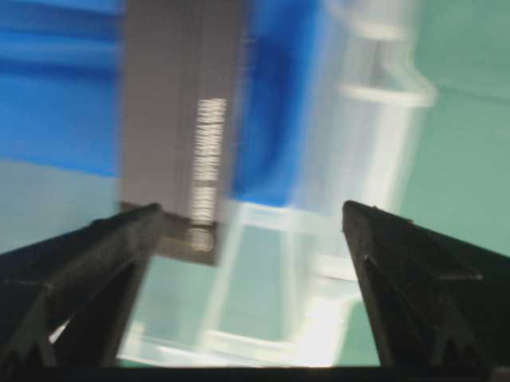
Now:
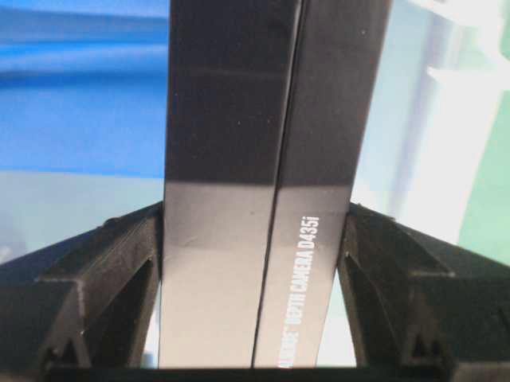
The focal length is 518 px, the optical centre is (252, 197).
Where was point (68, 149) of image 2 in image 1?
[30, 138]
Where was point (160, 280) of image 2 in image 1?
moved
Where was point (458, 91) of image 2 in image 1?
[373, 106]
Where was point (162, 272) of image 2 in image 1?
moved
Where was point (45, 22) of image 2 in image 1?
[19, 11]
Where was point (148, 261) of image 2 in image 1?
on the gripper
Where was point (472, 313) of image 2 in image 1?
on the gripper
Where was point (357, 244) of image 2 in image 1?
on the gripper
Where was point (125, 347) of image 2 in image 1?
on the gripper
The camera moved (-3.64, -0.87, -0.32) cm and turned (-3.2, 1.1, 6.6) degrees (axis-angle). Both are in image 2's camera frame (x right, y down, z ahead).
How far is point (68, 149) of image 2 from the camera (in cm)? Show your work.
In image 1: (30, 138)
Lens distortion: small
Corrected for the turn = (30, 138) rotated by (3.2, -1.1, -6.6) degrees = (10, 135)
Parallax in x = 10 - 68 = -58 px
Pixels from centre = 10 - 252 = -242 px
Depth = (focal length * move right - pixels from centre * move ahead) / parallax = (518 * (-3.64) - (-242) * (-0.32)) / (-58) = (-1885.52 - 77.44) / (-58) = -1962.96 / (-58) = 33.8 cm
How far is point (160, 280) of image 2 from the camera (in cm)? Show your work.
In image 1: it moved, so can't triangulate
Depth by eye ~ 15.1 cm
